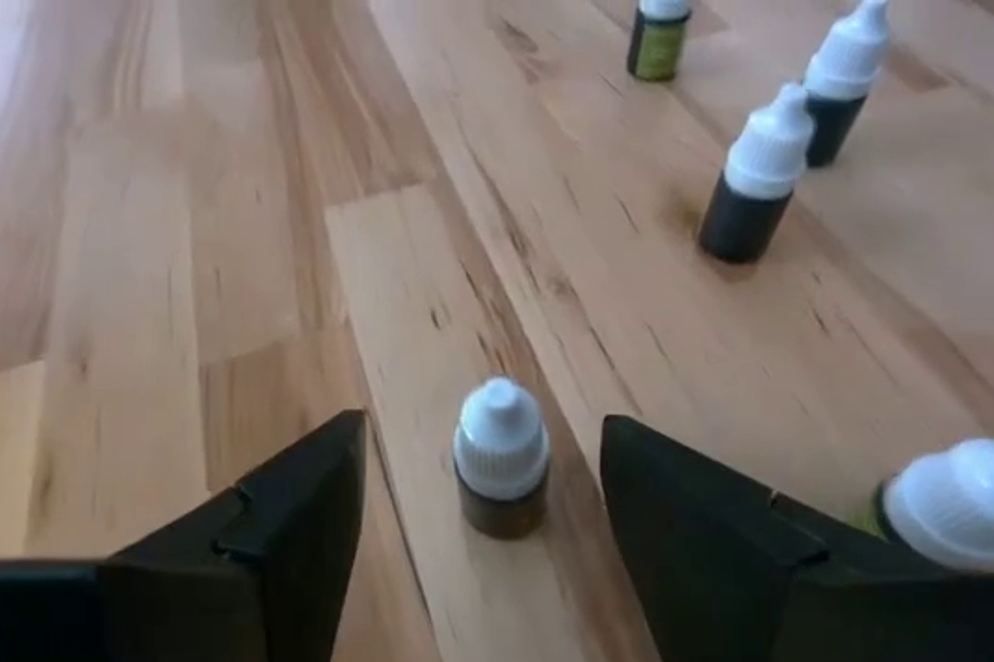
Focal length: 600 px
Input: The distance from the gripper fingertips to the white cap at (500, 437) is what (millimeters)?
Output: 9 mm
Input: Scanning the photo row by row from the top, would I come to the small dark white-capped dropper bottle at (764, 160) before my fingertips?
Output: yes
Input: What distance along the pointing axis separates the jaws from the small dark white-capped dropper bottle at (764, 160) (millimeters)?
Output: 55 mm
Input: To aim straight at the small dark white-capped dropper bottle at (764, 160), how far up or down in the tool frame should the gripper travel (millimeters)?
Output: up 47 mm
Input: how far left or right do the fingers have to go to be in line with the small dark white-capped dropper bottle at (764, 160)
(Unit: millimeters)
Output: right 68 mm
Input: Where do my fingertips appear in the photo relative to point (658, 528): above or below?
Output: above
